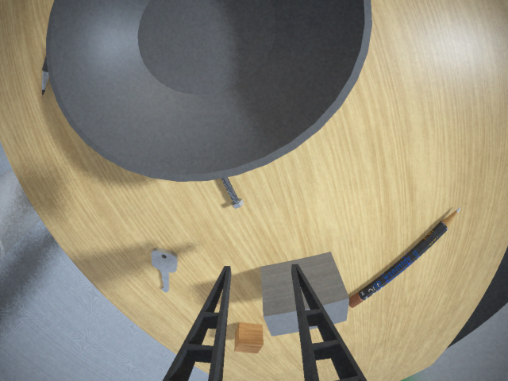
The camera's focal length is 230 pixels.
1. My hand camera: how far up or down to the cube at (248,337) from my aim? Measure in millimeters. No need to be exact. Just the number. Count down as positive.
+125
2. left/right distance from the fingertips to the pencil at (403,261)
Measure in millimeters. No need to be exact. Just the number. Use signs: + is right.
+122
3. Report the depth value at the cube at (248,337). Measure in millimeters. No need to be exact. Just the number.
179
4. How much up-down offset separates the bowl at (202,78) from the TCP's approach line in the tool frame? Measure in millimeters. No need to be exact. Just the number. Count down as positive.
-82
